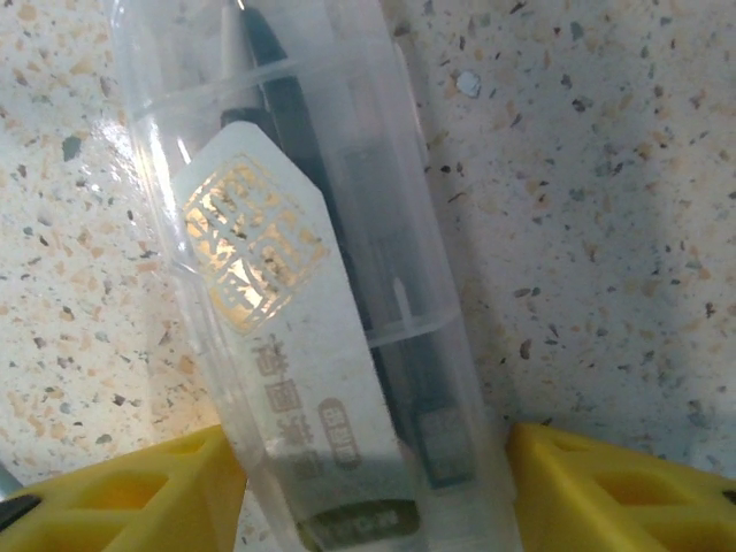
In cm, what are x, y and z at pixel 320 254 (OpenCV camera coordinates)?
(-0.8, -0.4, 7.2)

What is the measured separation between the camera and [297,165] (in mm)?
72

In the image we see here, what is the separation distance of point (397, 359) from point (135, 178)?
0.061m

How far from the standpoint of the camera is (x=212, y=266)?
0.240ft

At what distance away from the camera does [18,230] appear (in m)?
0.090

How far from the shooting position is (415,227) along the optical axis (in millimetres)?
78

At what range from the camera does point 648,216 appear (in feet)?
0.277

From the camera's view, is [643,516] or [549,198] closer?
[643,516]

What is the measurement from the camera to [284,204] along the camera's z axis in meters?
0.071

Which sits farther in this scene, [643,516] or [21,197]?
[21,197]

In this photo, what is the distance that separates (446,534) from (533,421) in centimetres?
2.8

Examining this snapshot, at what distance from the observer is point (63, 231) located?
0.090 meters

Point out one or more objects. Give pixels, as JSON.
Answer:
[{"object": "clear plastic pen case", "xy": [312, 288]}]

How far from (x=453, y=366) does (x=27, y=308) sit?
3.46 inches

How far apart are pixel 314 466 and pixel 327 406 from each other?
1.1 centimetres

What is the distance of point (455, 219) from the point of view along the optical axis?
0.086 meters

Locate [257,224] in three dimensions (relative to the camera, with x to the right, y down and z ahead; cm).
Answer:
(-1.8, -0.9, 7.1)
